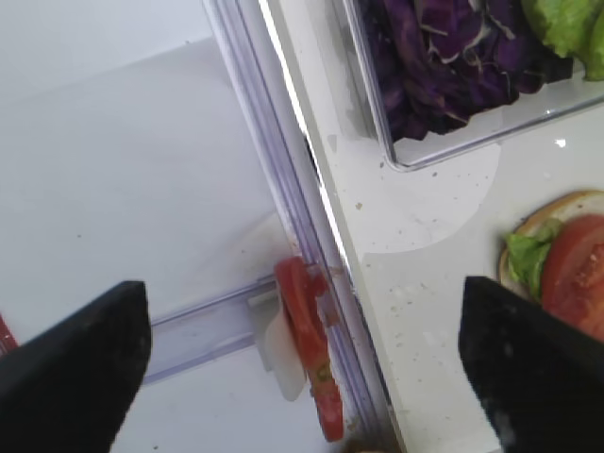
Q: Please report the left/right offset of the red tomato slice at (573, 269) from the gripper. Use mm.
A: Right: 140 millimetres
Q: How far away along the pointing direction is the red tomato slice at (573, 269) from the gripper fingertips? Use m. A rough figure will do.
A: 0.11 metres
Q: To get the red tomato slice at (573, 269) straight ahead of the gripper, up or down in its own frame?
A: Down
